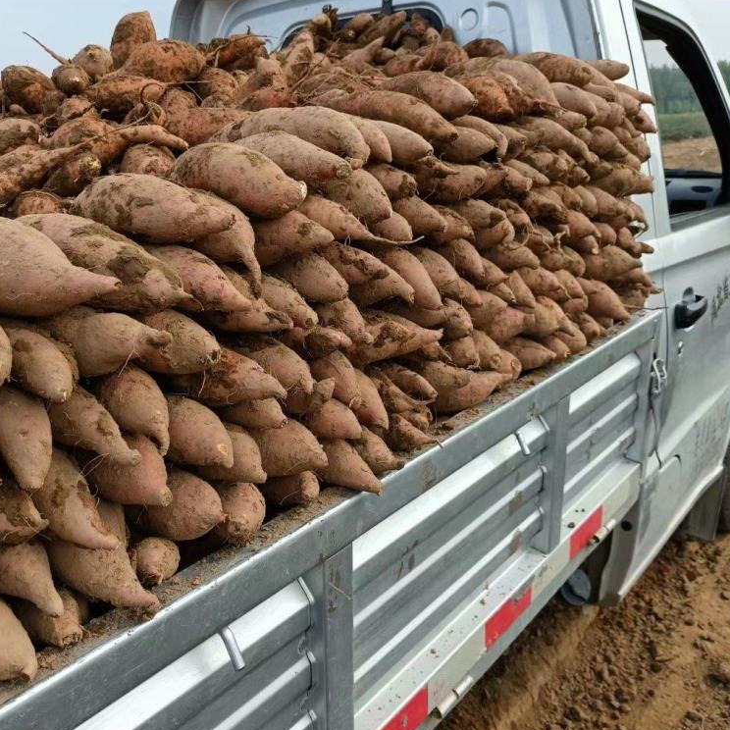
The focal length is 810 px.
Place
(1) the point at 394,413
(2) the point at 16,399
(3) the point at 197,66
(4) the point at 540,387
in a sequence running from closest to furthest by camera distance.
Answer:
(2) the point at 16,399 < (1) the point at 394,413 < (4) the point at 540,387 < (3) the point at 197,66

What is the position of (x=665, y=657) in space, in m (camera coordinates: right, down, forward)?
(1.07, 1.04, 2.89)

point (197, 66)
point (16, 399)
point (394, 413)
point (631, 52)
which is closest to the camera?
point (16, 399)

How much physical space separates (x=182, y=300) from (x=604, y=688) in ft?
7.31

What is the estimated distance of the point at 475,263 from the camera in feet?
5.98

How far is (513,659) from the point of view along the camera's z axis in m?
2.83

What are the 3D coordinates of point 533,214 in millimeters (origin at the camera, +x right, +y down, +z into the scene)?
(428, -383, 2073)

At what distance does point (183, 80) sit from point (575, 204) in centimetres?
111

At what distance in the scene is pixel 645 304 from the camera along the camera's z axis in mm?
2563

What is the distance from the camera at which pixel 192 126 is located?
186cm

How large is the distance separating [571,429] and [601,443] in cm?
29

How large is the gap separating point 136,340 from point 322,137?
64cm

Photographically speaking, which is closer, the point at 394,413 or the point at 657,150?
the point at 394,413

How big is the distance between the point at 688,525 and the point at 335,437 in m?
2.79

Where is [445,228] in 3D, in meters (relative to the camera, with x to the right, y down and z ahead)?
(0.17, -0.29, 1.72)

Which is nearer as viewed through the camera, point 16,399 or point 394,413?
point 16,399

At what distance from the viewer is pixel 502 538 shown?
1.87 m

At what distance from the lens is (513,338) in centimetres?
200

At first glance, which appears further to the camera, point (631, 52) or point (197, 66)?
point (631, 52)

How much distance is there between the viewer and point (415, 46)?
2802mm

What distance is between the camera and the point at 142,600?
1.00 metres

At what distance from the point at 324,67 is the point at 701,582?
257 centimetres

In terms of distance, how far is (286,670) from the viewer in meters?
1.26
